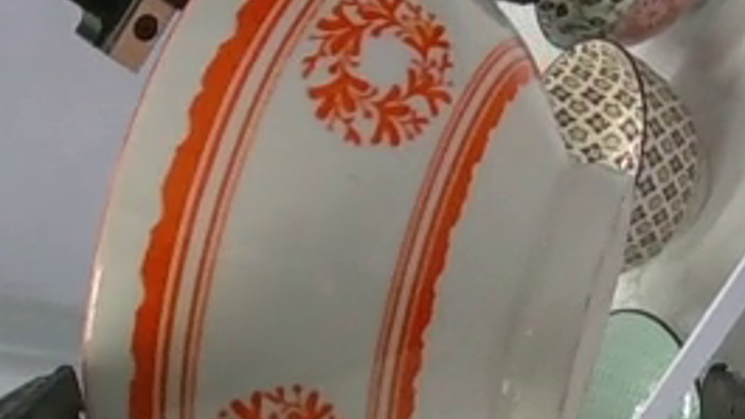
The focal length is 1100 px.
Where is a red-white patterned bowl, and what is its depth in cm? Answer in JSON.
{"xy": [361, 248], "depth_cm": 14.3}
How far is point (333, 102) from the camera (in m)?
0.145
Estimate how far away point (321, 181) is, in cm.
14.3
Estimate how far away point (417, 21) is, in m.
0.157
